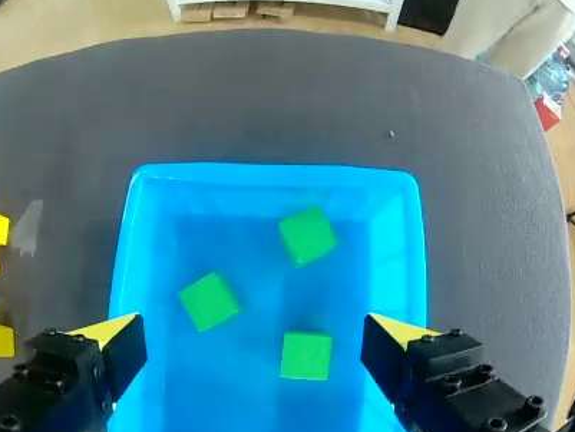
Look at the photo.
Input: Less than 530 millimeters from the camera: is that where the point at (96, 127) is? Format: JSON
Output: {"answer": true}
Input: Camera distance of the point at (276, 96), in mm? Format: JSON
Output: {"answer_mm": 263}
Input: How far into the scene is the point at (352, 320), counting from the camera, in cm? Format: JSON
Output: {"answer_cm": 21}
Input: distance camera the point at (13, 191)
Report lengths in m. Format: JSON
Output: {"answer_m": 0.24}
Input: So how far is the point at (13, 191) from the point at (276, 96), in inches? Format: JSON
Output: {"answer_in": 12}
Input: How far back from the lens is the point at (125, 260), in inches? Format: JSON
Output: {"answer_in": 6}
